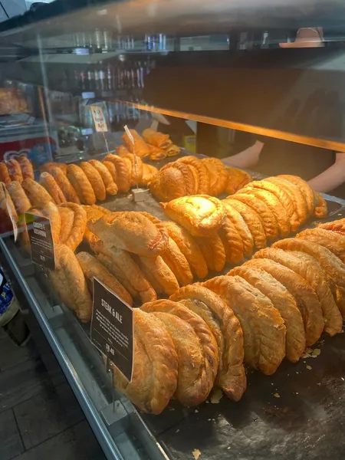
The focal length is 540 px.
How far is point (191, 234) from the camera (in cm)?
110.8
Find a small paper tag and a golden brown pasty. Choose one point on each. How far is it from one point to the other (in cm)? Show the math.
Small paper tag: at (113, 328), depth ≈ 74.2 cm
Golden brown pasty: at (221, 333), depth ≈ 81.6 cm
Gap in the image plane ≈ 15.6 cm
Depth gap = 81.6 - 74.2 = 7.4 cm
Distance = √(gap in the image plane² + depth gap²) = √(15.6² + 7.4²) = 17.3 cm
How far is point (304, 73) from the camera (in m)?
0.73
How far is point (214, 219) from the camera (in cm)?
107.3
